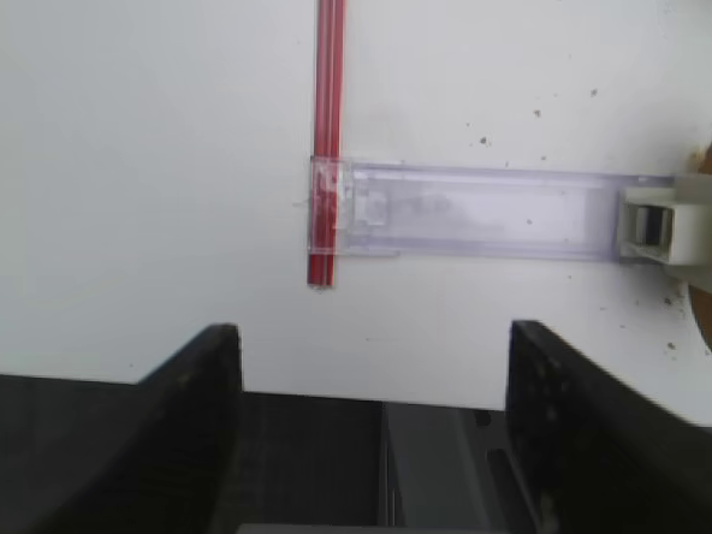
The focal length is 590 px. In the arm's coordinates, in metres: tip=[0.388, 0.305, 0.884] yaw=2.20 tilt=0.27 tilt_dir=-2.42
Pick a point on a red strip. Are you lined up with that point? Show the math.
Red strip: at (319, 265)
Spot straight below the gripper: (377, 264)
Error right in the image ≈ -0.024 m
Error up in the image ≈ 0.000 m
Image right, in the arm's axes = (cos(yaw), sin(yaw)) = (cos(2.20), sin(2.20)) = (-0.589, 0.808)
Image up, in the arm's axes = (-sin(yaw), cos(yaw)) = (-0.808, -0.589)
Move = error right × image right + error up × image up = -0.024 × (-0.589, 0.808) + 0.000 × (-0.808, -0.589) = (0.014, -0.019) m
Goal = tip + move = (0.388, 0.305) + (0.014, -0.019) = (0.402, 0.286) m
Distance to move = √(0.014² + (-0.019)²) = 0.024 m
Lined up (within 0.02 m)? 0.024 ≥ 0.02, so no
